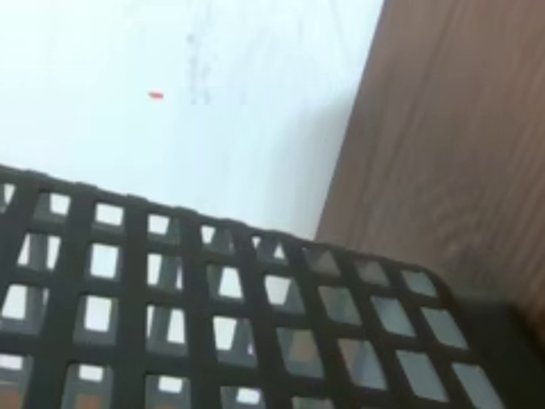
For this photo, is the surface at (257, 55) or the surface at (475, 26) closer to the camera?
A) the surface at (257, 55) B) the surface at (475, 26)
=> B
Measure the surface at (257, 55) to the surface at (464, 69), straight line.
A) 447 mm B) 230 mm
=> B
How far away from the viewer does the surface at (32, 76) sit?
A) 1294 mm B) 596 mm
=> B
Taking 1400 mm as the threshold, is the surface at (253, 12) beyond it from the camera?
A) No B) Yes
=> A
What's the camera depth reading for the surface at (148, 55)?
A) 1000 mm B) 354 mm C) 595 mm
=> C
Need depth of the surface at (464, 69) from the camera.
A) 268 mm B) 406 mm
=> B
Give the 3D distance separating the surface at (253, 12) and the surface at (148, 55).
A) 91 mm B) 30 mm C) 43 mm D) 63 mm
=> A
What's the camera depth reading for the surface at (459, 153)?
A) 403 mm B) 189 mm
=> A
